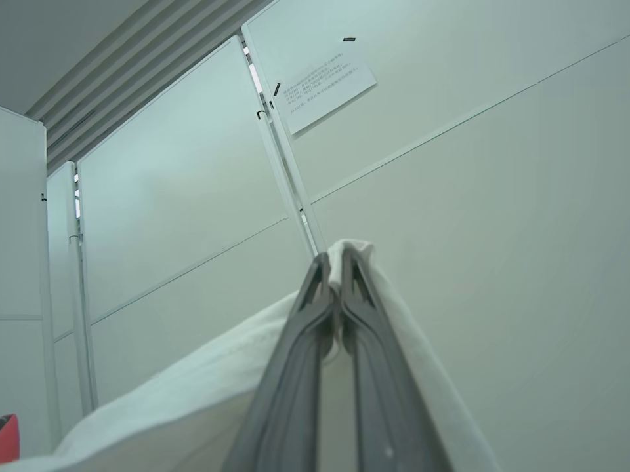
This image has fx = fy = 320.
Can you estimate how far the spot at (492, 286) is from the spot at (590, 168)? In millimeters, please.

297

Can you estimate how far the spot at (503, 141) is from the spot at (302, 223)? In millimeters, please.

508

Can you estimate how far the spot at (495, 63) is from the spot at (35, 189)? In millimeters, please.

1468

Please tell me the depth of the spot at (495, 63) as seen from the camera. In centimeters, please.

72.4

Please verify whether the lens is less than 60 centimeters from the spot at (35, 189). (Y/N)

N

